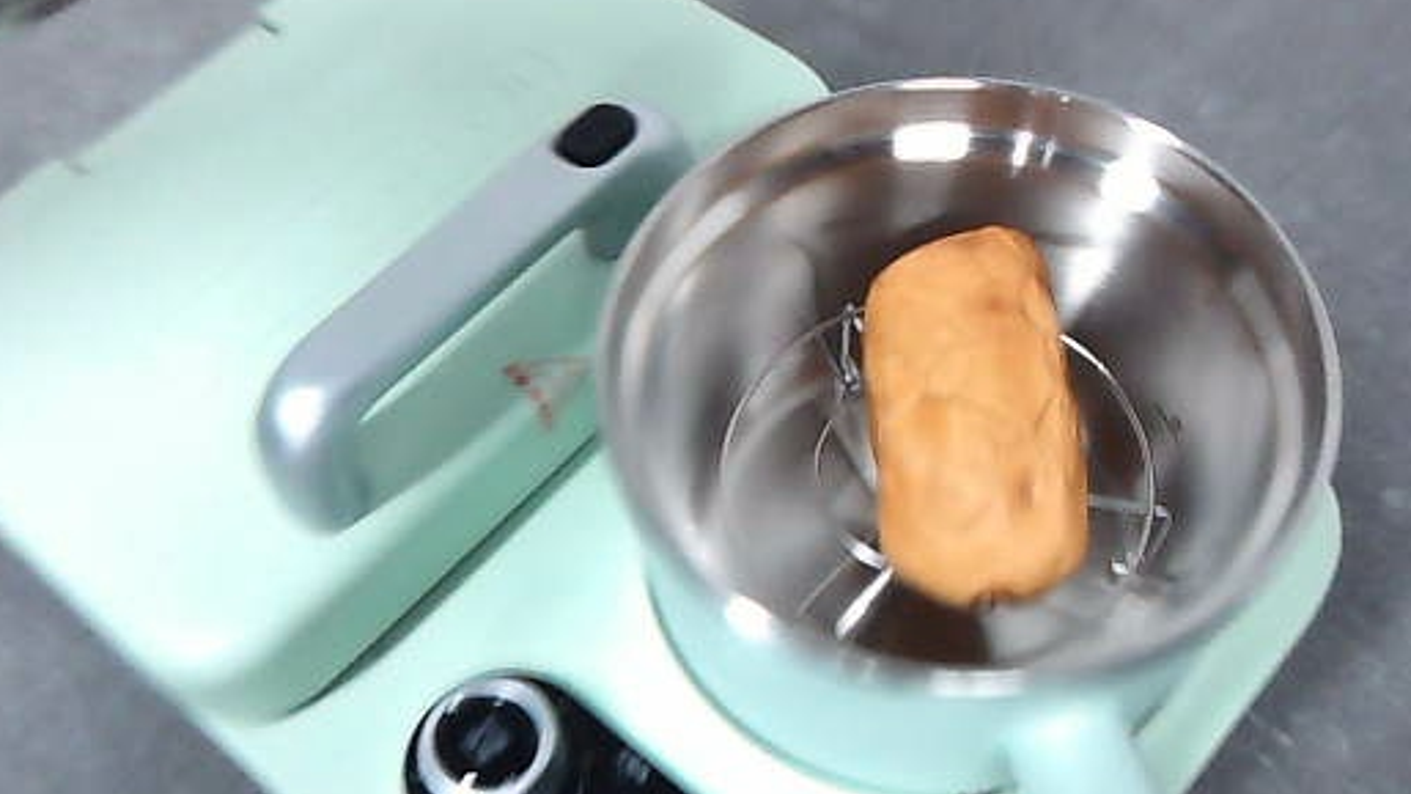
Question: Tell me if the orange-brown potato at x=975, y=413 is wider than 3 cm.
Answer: Yes.

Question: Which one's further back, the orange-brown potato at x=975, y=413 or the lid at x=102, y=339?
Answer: The lid.

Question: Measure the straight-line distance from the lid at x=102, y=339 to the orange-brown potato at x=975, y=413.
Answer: 0.235 m.

